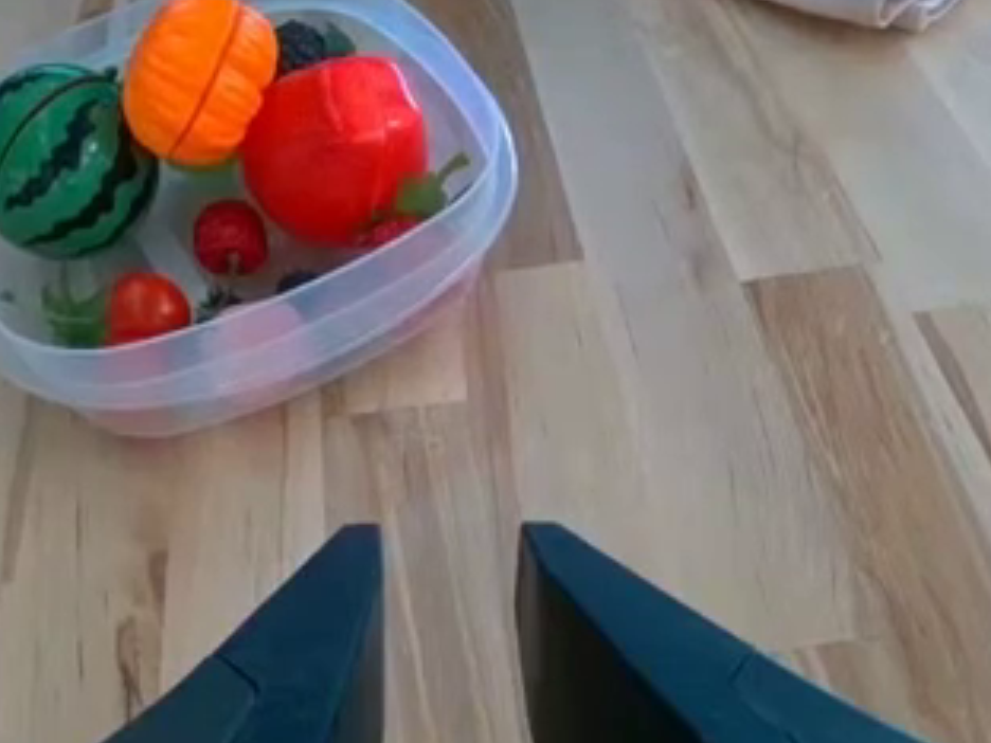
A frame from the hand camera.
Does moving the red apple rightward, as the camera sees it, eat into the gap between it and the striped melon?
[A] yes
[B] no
B
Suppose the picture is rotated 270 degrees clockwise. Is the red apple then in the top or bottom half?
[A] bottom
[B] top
A
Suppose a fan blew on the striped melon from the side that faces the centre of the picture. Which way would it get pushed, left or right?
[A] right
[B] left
B
